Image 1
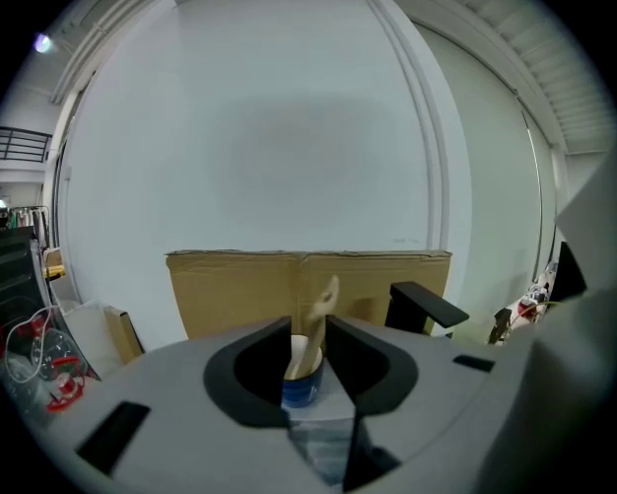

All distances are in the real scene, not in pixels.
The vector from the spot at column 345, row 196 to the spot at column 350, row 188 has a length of 18 millimeters.
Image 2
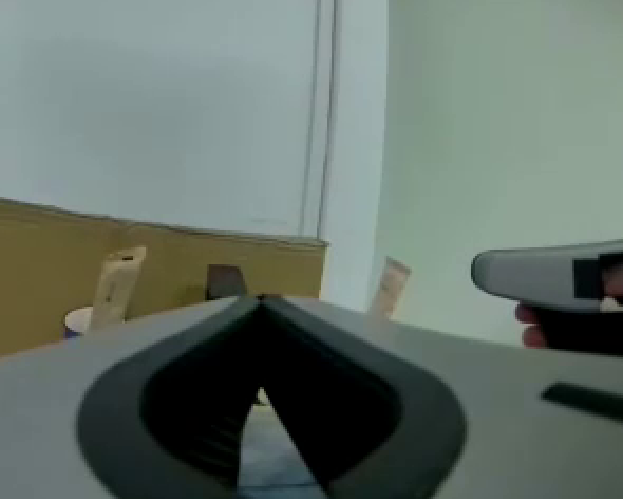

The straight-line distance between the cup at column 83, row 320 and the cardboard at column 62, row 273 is 148 millimeters.
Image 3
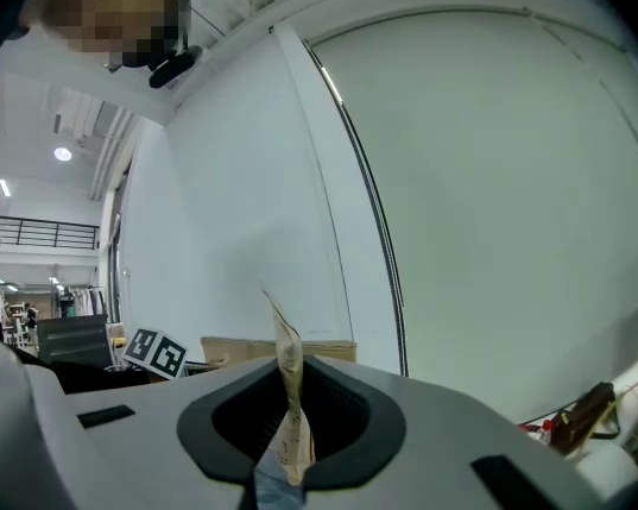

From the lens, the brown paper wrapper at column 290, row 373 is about 84 millimeters away.
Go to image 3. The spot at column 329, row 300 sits 442 millimeters from the camera.
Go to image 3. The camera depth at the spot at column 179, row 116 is 963 millimeters.
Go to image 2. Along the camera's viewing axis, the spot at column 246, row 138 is 476 millimeters out.
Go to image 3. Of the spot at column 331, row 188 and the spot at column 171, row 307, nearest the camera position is the spot at column 331, row 188.
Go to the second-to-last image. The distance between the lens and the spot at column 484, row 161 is 799 millimeters.
